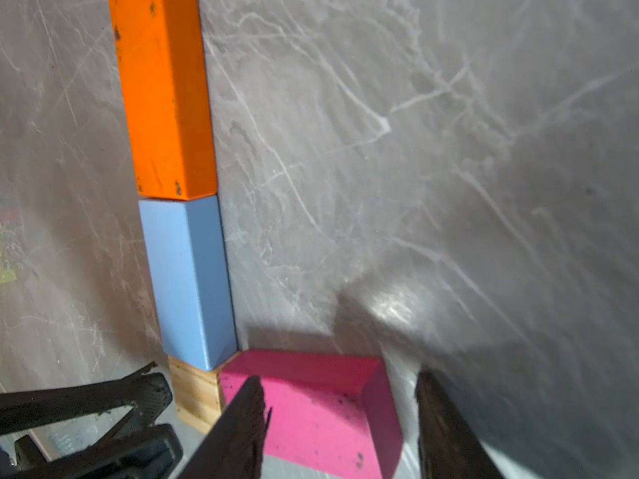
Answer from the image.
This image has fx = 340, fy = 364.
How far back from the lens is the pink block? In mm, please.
About 100 mm.

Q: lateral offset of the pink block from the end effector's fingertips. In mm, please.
8 mm left.

